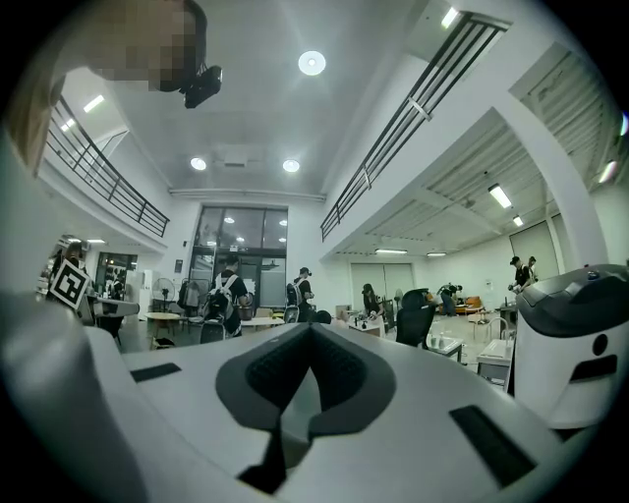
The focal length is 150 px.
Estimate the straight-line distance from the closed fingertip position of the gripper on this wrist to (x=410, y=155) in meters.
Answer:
2.27

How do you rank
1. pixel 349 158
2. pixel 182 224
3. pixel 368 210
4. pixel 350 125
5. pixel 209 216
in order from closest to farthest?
pixel 368 210 < pixel 350 125 < pixel 349 158 < pixel 182 224 < pixel 209 216

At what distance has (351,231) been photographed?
10.398 feet

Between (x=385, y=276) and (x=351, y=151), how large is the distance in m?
5.03

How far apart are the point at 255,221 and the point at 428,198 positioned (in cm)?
575.4

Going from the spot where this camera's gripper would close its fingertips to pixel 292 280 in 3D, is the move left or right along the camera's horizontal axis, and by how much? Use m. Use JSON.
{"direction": "left", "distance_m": 0.713}

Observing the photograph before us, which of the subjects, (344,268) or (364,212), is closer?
(364,212)

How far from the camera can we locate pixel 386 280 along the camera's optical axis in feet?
19.57

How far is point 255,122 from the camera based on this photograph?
3143mm

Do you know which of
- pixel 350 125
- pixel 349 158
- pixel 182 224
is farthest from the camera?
pixel 182 224

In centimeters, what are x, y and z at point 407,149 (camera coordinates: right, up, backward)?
(124.7, 131.3, -153.2)

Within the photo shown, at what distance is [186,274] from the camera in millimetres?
4338

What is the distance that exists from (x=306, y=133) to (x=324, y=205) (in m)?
3.05

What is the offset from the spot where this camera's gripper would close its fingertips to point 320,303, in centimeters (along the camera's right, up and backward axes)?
(31.7, -186.4, -503.8)

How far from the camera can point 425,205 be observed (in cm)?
242.8

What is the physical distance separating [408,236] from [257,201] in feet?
18.36

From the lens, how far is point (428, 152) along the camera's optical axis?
1249mm

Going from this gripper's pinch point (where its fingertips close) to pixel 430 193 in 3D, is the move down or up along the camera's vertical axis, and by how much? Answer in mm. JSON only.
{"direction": "up", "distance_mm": 991}

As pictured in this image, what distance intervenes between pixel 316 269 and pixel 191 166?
6.13 m

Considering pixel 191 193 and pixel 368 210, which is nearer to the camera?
pixel 368 210

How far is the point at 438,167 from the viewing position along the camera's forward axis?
128.9cm

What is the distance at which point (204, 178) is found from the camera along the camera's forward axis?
4.75 meters

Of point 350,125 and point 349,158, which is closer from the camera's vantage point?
point 350,125

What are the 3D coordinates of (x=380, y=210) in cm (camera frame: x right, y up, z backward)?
(113.4, 64.7, -228.5)

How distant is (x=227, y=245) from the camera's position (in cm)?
532.3

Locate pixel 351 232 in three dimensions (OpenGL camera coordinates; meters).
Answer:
(0.855, 0.381, -3.169)

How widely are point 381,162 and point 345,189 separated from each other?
4.602ft
